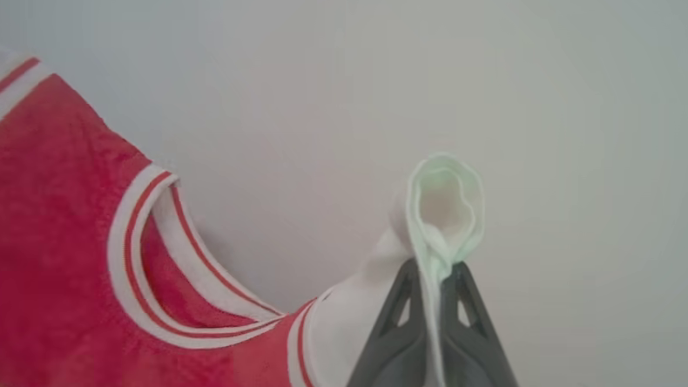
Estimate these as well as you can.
How far back from the lens is the point at [582, 268]? I need it in mm. Reply in plain English.
222mm from the camera.
Tell me how far into the scene the point at [618, 357] sits, measured from the camera. I need it in mm. Reply in plain English.
About 224mm from the camera.
Please give distance of the point at [316, 84] from the point at [533, 182]. I need it in mm. Reply in plain English.
Close to 148mm.
How much further from the camera does the point at [316, 84] appear to be than the point at [533, 182]? I need it in mm. Reply in plain English.
The point at [316, 84] is 64mm farther back.
For my depth test, please say which of the point at [602, 140] and the point at [356, 57] is the farther object. Reply in plain English.
The point at [356, 57], by depth.
Tell me the distance from the viewpoint to the point at [591, 206]. I need it in mm. Reply in plain English.
Approximately 208mm.
